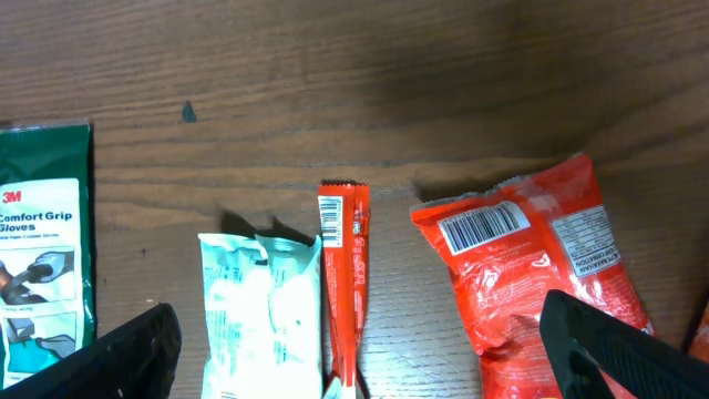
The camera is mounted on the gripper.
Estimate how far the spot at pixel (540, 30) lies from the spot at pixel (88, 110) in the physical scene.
Approximately 322 mm.
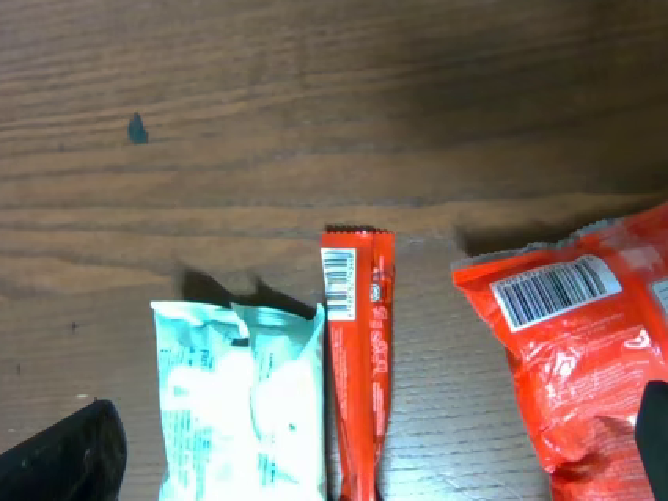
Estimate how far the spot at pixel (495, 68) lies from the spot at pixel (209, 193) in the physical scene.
Approximately 148 mm.
